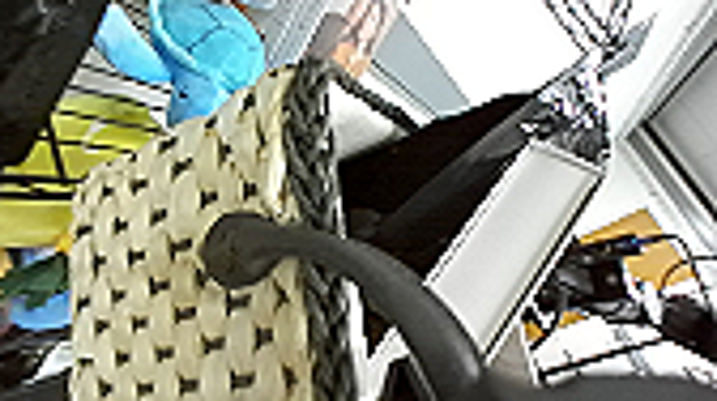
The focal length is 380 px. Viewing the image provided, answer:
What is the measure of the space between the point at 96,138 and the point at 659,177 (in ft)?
14.127

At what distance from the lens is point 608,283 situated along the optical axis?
424 mm

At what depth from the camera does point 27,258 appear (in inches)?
20.99

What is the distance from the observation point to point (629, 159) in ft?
11.633

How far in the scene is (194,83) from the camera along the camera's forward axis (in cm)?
38.9

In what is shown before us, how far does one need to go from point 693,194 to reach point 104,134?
14.386 feet

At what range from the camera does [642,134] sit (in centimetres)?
348.9

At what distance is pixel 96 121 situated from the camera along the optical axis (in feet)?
1.539

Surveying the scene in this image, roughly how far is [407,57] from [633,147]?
11.418 ft

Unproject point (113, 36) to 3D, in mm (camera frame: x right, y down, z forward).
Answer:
(-220, -161, 348)

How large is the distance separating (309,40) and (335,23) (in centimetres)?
4.3

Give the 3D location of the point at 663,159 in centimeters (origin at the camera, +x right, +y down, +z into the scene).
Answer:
(279.2, -46.2, 341.9)

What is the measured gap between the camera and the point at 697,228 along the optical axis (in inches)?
132.59

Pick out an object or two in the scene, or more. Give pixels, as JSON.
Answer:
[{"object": "basket", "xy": [181, 279]}]

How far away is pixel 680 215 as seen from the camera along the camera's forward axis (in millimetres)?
3411
